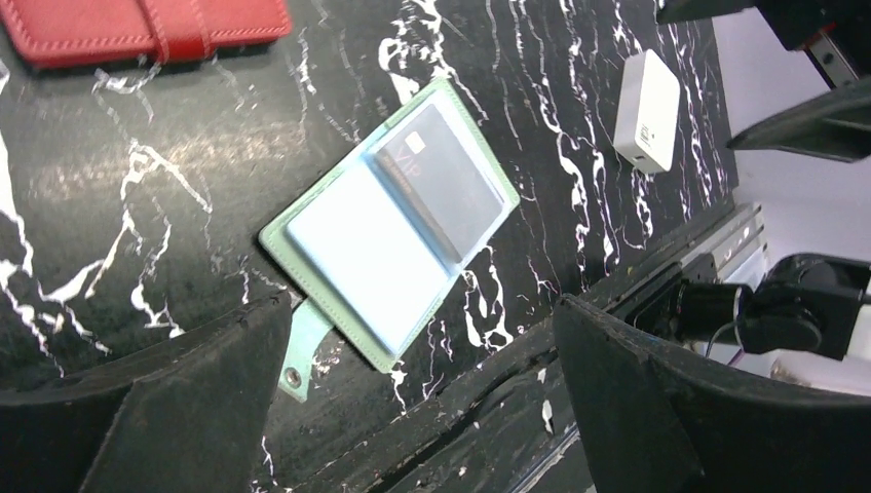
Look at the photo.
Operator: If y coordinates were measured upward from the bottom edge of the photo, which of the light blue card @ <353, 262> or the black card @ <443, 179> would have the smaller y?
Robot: The light blue card
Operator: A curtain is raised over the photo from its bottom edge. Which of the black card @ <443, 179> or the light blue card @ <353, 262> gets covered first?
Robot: The light blue card
